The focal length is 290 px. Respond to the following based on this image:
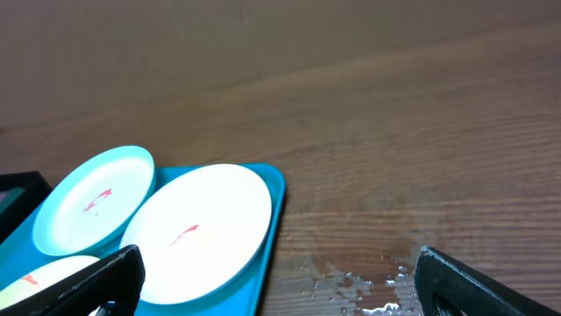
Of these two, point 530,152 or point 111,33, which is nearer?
point 530,152

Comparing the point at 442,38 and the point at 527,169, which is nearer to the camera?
the point at 527,169

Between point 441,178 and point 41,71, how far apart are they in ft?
2.855

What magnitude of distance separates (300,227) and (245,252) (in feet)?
0.208

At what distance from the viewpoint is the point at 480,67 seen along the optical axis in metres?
0.425

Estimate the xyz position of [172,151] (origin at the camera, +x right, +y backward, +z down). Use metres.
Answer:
(-0.184, -0.496, -0.010)

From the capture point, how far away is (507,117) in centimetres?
34.0

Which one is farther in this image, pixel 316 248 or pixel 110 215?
pixel 110 215

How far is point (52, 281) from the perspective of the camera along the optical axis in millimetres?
337

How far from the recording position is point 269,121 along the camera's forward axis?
47.9cm

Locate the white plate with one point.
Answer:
(197,232)

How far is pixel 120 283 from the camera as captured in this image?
81 mm

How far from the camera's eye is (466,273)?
7.1cm

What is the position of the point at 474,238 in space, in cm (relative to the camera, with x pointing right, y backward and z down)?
(17.4, -25.0, 7.2)

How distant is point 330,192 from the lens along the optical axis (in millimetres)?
332

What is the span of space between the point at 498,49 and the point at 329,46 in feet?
0.896

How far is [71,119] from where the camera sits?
750 millimetres

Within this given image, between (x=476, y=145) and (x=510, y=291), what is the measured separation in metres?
0.316
